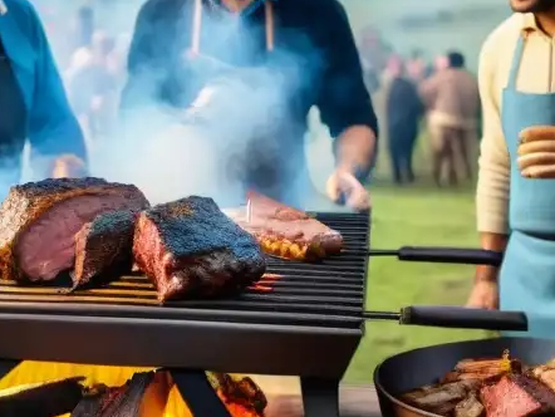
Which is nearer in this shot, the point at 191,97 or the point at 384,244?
the point at 191,97

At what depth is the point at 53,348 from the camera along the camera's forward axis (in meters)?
2.47

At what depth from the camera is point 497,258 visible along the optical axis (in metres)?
3.06

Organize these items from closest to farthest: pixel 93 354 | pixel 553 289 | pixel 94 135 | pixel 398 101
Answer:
pixel 93 354, pixel 553 289, pixel 94 135, pixel 398 101

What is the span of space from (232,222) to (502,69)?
179cm

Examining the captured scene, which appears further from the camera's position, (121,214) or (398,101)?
(398,101)

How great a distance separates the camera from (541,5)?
12.9ft

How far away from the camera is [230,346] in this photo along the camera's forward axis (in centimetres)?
245

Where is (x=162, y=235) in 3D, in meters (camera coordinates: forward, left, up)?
(2.57, 0.27, -0.06)

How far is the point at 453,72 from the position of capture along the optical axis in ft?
50.7

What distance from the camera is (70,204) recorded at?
2822mm

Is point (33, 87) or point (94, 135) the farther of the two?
point (94, 135)

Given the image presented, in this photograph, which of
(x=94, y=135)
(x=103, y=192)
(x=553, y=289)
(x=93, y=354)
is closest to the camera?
(x=93, y=354)

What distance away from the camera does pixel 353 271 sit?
9.48 ft

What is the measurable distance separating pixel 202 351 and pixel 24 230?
0.56 meters

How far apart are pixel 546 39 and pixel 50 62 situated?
1.91 meters

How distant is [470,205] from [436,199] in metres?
0.47

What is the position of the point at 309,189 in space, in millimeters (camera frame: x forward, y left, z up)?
(4806, -139, 88)

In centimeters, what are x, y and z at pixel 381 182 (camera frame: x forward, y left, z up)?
(1593, -149, 38)

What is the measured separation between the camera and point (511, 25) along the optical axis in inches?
166

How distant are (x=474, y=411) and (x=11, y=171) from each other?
2.21 m

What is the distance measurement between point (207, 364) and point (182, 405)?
51 cm

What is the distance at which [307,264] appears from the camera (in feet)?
9.79
